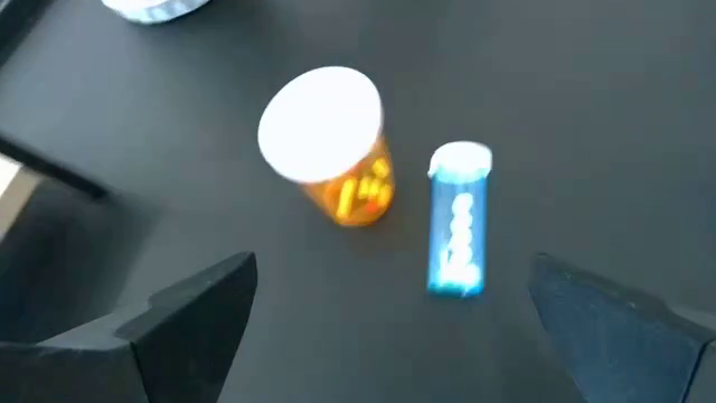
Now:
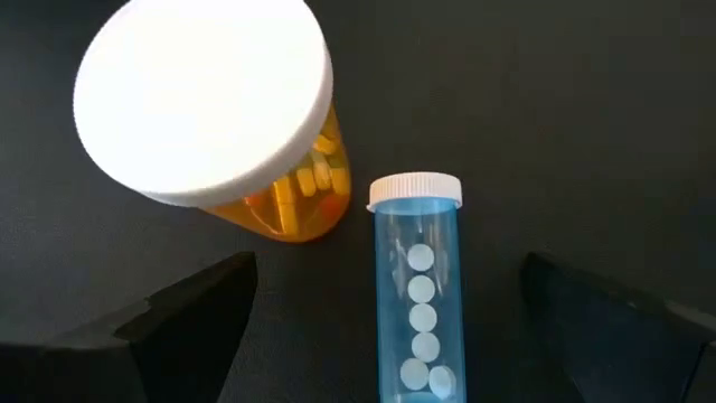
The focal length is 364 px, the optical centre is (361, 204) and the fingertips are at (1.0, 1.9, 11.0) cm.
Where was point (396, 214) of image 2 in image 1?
[446, 183]
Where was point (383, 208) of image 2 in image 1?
[439, 180]
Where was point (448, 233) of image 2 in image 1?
[479, 196]
